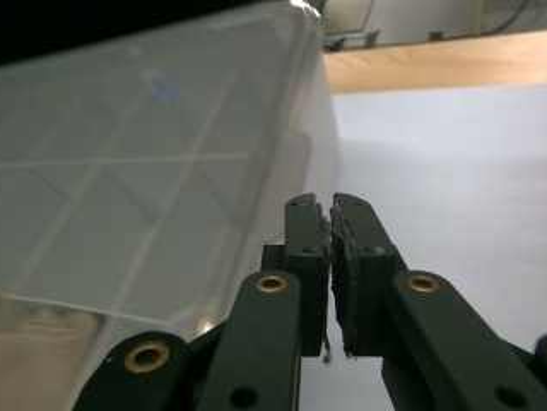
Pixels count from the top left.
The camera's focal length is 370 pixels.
point x=43, y=79 distance to camera: 28.5 centimetres
point x=231, y=26 to point x=344, y=381 straight line: 18.8 centimetres
Distance (point x=435, y=178, point x=260, y=357): 17.3 centimetres
